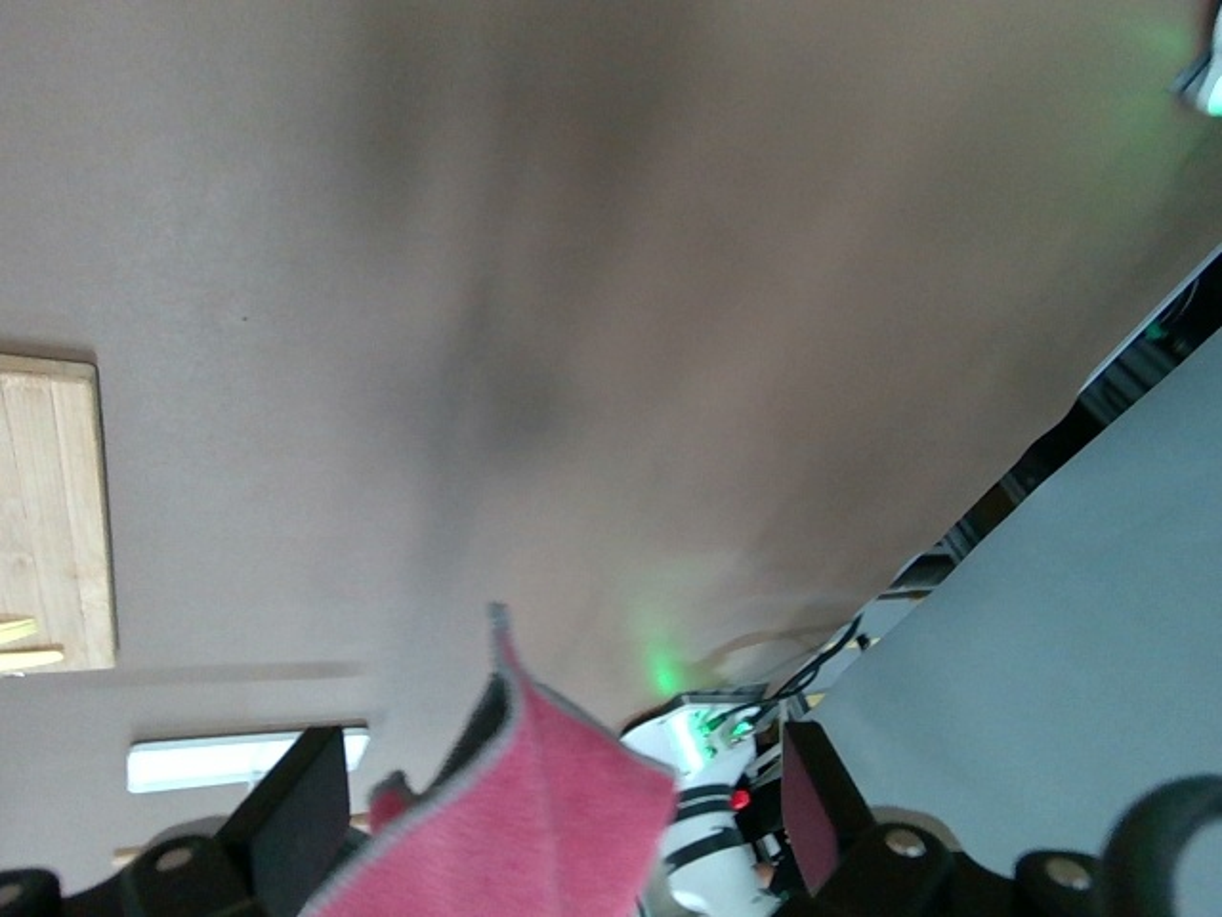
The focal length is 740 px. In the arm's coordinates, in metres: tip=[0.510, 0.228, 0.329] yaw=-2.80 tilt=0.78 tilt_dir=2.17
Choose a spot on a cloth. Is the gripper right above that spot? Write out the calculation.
Cloth: pixel (541, 820)
Spot straight below the gripper: (432, 107)
Error right in the image ≈ -0.012 m, after correcting for the viewing angle (in raw pixels, the point is right of the landing spot)
Error up in the image ≈ -0.097 m
Image right, in the arm's axes = (cos(yaw), sin(yaw)) = (cos(-2.80), sin(-2.80)) = (-0.942, -0.335)
Image up, in the arm's axes = (-sin(yaw), cos(yaw)) = (0.335, -0.942)
Move = error right * image right + error up * image up = -0.012 * (-0.942, -0.335) + (-0.097) * (0.335, -0.942) = (-0.021, 0.095) m
Target = tip + move = (0.510, 0.228) + (-0.021, 0.095) = (0.489, 0.323) m
Length of the move = sqrt((-0.021)^2 + 0.095^2) = 0.097 m
Lined up (within 0.02 m)? 0.097 >= 0.02, so no
